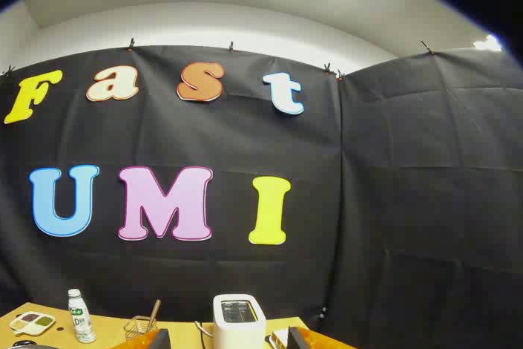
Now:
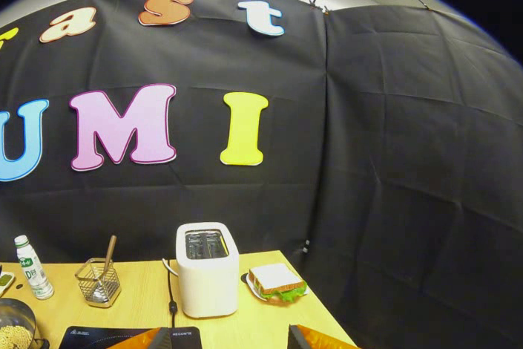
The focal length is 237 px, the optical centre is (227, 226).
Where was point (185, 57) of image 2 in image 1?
[220, 143]
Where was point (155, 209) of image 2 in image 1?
[192, 279]
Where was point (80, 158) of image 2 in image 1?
[127, 228]
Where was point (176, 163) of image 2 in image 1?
[211, 241]
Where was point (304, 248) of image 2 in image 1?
[321, 314]
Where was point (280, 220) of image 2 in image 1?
[300, 291]
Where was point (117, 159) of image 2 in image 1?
[160, 233]
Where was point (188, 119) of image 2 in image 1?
[222, 200]
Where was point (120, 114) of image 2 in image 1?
[164, 193]
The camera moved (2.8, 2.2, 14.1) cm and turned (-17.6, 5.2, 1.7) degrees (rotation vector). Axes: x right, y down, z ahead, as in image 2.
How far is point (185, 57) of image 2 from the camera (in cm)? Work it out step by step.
Same point in image 1: (220, 143)
Lens distortion: too large to triangulate
Depth by eye: about 63.8 cm
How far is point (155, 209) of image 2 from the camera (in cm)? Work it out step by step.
Same point in image 1: (192, 279)
Lens distortion: too large to triangulate
Depth by eye: about 83.4 cm
